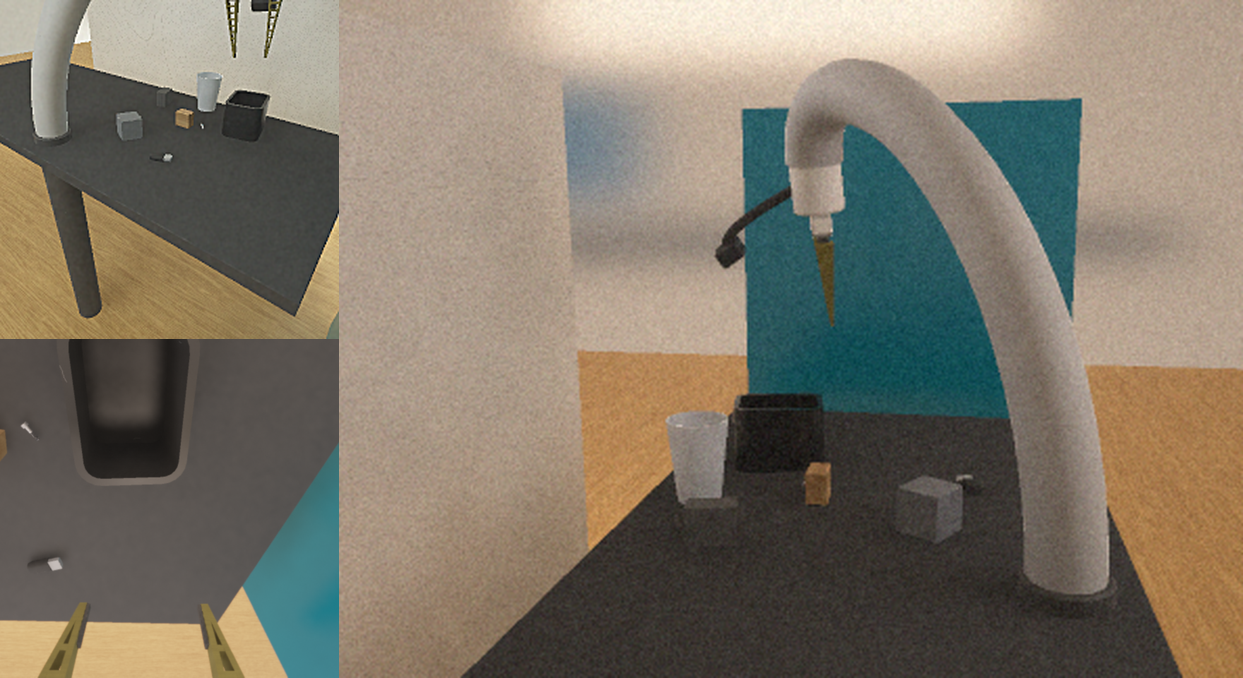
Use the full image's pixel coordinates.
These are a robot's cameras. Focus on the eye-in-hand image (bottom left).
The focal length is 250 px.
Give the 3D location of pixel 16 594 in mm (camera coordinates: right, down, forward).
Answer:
(-260, 147, 413)

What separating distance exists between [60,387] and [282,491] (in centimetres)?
32.4

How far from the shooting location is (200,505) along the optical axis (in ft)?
1.22

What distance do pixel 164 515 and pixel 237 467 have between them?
120 millimetres

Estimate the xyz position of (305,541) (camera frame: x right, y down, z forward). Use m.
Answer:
(0.280, 0.068, 0.542)

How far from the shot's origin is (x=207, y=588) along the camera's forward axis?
1.614 feet

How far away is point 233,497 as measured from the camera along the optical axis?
375mm

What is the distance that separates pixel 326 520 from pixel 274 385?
0.32 metres

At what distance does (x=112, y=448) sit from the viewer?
28.0 cm

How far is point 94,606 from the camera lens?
46.7 centimetres

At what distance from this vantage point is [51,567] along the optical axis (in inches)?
14.77

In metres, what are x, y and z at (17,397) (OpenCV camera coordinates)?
(-0.156, -0.114, 0.249)

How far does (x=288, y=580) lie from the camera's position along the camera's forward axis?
570mm

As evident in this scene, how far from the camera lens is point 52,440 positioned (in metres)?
0.28

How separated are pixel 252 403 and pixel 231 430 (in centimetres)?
3.7

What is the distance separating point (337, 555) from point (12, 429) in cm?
54.2

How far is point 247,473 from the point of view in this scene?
1.164 ft
